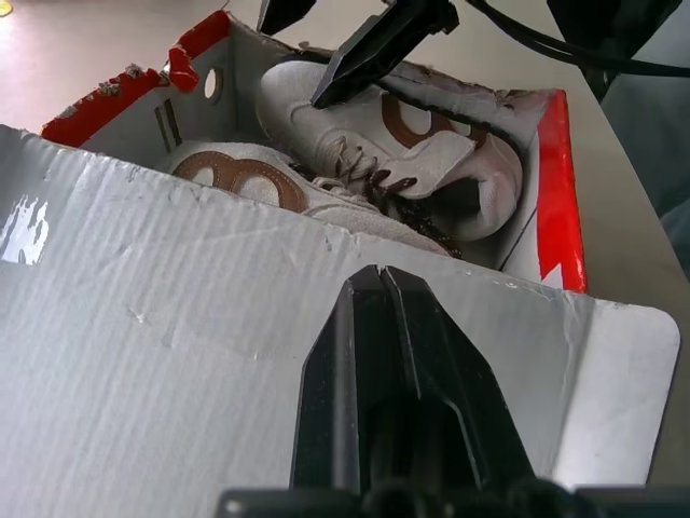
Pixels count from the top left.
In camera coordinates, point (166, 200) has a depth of 12.3 centimetres.
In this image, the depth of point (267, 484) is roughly 10.5 centimetres.
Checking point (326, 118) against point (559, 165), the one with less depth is point (559, 165).
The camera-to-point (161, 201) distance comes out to 12.3 centimetres.
